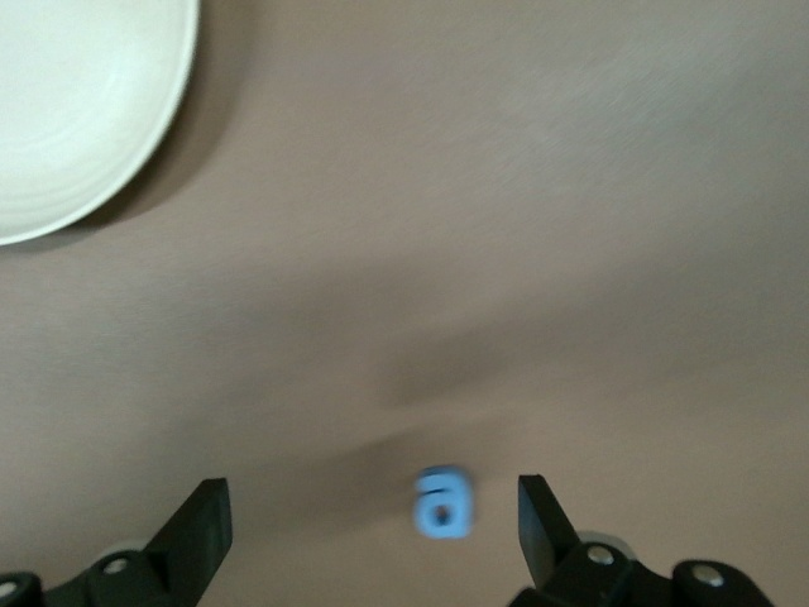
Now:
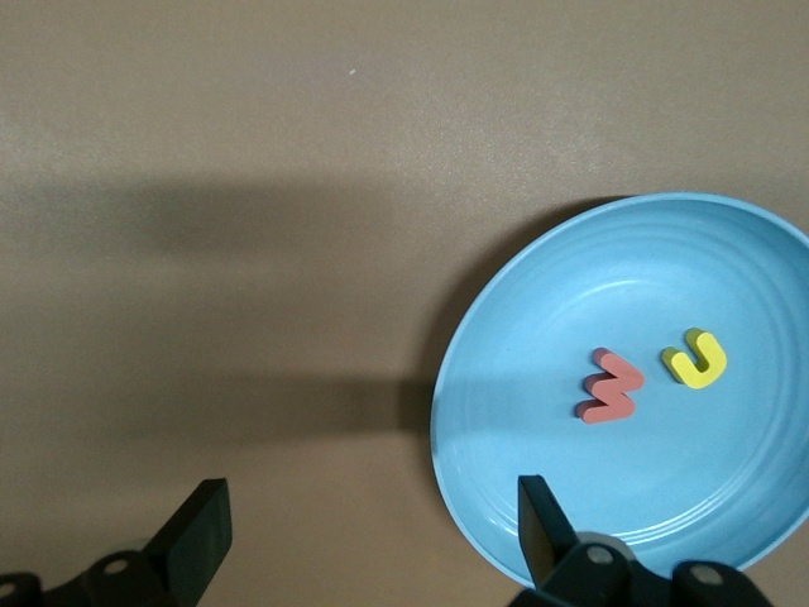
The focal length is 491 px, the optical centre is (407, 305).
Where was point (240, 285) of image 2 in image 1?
[785, 147]
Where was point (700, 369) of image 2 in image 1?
out of view
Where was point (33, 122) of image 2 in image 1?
[565, 62]
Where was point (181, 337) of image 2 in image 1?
[735, 222]
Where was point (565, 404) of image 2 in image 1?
out of view
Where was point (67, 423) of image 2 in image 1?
[641, 350]
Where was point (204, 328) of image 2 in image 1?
[756, 205]
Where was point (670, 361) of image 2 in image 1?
out of view
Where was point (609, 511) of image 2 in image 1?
out of view
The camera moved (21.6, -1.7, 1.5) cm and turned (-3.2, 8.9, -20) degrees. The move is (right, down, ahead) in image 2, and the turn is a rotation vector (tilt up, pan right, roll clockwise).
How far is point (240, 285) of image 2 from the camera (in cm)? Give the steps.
Same point in image 1: (785, 147)
Lens distortion: small
Without the rotation = (785, 147) rotated by (3.2, -8.9, 20) degrees = (712, 250)
Parallax in x = 712 − 240 = 472 px
Pixels from centre = 712 − 407 = 305 px
Depth = (focal length × move right − pixels from centre × move ahead) ÷ parallax = (491 × 21.6 − 305 × 1.5) ÷ 472 = (10605.6 − 457.5) ÷ 472 = 10148.1 ÷ 472 = 21.5 cm
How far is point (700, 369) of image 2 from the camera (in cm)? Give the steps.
Same point in image 1: out of view, so can't triangulate
Depth ≈ 22.6 cm
